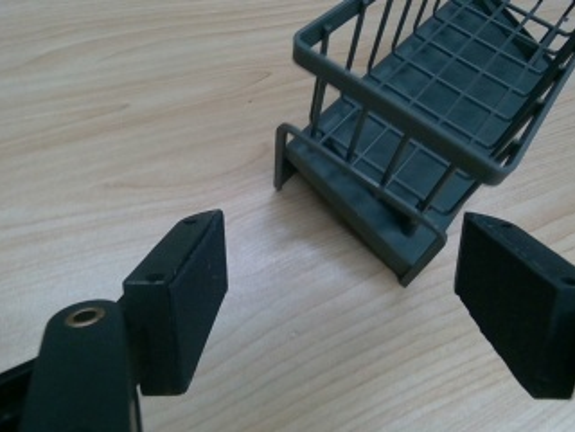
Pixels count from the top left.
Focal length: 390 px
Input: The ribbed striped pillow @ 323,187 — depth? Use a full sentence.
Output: I can't spot any ribbed striped pillow.
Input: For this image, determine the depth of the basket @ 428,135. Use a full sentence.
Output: In this image, the depth of the basket @ 428,135 is roughly 13.3 cm.
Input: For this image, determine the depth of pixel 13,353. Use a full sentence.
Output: Judging by eye, pixel 13,353 is 18.3 cm from the camera.
